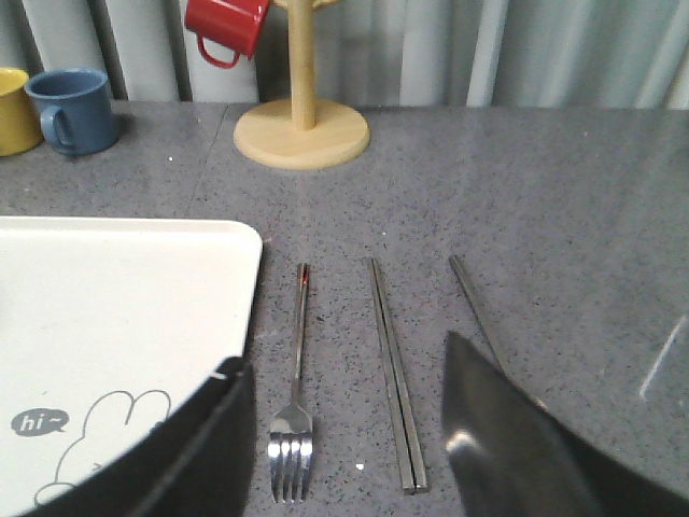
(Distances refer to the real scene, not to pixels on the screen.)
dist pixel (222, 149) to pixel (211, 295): 221mm
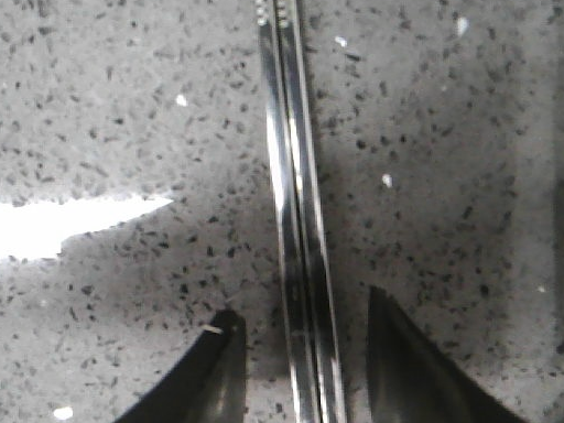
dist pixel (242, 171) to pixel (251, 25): 32mm
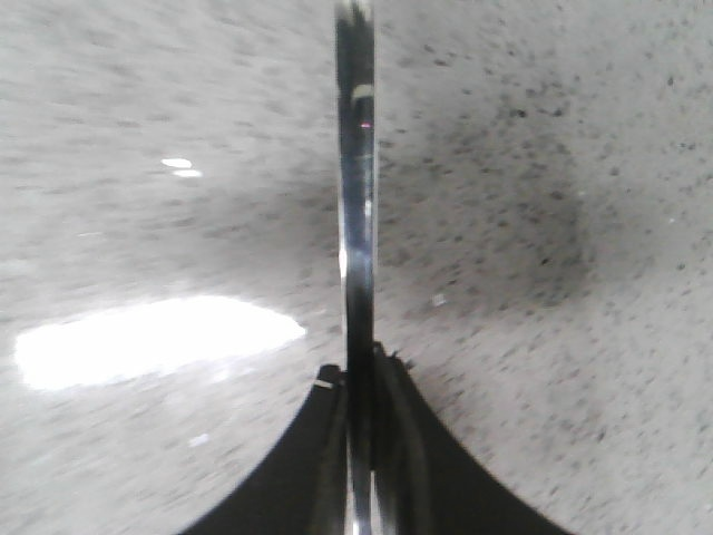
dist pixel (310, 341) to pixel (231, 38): 94mm
